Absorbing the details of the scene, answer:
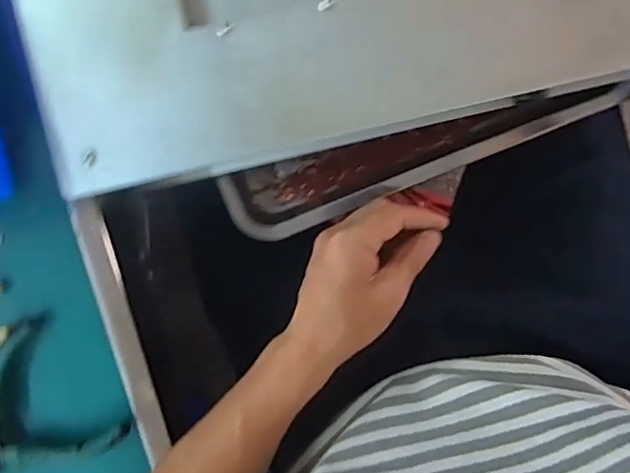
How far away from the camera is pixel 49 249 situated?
0.42 meters

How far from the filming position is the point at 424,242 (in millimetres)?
397

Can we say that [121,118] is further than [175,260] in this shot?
No

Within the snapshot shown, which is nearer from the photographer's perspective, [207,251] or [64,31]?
[64,31]

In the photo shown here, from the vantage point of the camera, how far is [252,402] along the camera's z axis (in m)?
0.37

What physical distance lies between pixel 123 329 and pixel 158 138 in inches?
5.83

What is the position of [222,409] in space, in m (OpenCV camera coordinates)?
(-0.065, 0.121, 0.397)

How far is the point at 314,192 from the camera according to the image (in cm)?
52.8

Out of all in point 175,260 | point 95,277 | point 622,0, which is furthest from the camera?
point 175,260

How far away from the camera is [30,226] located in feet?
1.35

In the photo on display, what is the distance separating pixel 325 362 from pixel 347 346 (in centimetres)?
1.8

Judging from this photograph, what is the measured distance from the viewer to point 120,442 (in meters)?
0.42

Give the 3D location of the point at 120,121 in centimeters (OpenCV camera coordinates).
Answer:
(-13.0, -7.7, 36.6)

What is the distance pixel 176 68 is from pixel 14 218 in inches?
6.63

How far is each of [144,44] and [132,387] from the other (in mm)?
249

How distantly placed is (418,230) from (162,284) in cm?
26.8

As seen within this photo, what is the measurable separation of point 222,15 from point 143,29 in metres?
0.05

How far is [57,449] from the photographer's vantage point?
424 mm

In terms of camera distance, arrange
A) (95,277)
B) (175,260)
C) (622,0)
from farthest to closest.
(175,260)
(95,277)
(622,0)

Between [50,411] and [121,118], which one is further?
[50,411]

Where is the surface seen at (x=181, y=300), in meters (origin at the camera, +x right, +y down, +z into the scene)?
(-0.134, 0.062, 0.558)

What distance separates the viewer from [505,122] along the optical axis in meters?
0.50

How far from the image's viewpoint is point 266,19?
35.6cm
